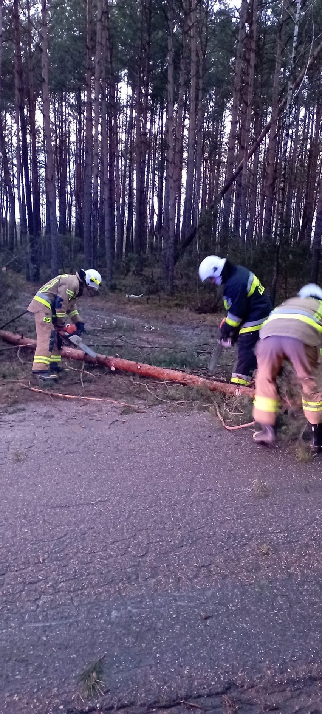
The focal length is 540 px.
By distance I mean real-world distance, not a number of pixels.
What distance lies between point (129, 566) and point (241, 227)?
1755cm

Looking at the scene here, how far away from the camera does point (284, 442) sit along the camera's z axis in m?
5.16

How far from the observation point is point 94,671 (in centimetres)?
234

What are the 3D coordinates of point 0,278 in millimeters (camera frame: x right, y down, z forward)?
(-3291, -1620, 11078)

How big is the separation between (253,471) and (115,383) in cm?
352

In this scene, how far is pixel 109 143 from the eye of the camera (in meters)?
28.2

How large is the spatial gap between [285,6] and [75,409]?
40.5 ft

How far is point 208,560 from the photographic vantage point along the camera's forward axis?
10.5ft

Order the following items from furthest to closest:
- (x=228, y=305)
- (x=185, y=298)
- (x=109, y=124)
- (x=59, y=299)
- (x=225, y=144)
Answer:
(x=225, y=144) → (x=109, y=124) → (x=185, y=298) → (x=59, y=299) → (x=228, y=305)

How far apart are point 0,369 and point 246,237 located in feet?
33.2

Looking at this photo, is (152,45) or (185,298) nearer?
(185,298)

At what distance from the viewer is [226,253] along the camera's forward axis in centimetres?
1505

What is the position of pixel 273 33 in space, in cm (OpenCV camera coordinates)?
(426, -1232, 2055)

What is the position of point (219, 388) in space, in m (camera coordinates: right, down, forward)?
(0.72, 0.39, 6.70)

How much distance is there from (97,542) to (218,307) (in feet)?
43.1

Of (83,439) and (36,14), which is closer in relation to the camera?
(83,439)

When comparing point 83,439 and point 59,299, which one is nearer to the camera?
point 83,439

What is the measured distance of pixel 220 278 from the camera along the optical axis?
6461mm

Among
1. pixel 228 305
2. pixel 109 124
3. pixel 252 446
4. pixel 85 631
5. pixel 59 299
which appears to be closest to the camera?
pixel 85 631

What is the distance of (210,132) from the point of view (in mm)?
33719

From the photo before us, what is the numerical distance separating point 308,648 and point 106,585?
3.59 feet

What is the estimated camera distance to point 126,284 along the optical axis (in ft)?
66.3

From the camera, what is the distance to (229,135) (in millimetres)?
18719
